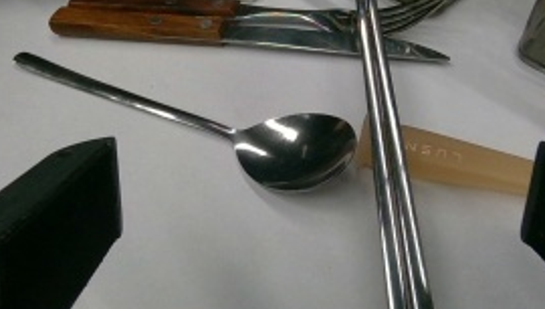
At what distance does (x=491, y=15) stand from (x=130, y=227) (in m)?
0.196

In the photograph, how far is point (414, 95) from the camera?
18.8cm

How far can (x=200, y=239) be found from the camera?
0.157 metres

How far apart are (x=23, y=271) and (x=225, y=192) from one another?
0.349 ft

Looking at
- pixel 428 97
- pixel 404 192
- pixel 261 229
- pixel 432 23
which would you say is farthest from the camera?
pixel 432 23

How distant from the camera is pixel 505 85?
18.7 centimetres

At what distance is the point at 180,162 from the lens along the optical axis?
17.8 centimetres

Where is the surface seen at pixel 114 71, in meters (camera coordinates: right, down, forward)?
(-0.078, -0.041, 0.215)

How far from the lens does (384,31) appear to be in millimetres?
209

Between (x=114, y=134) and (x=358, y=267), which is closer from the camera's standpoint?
(x=358, y=267)

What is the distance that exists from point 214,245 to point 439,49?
0.448ft

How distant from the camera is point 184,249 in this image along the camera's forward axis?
15.5 cm

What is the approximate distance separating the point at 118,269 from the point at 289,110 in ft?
0.299

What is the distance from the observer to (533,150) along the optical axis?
0.547 ft

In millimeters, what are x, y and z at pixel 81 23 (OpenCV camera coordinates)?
(-100, -69, 225)

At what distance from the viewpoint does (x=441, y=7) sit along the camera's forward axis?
214mm

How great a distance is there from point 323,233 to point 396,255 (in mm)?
31

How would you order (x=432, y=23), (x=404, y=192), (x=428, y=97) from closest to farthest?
1. (x=404, y=192)
2. (x=428, y=97)
3. (x=432, y=23)

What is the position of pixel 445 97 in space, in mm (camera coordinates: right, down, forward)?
(74, -24, 186)

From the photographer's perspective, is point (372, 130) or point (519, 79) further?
point (519, 79)

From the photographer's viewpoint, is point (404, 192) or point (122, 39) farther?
point (122, 39)

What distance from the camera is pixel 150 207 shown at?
167 millimetres
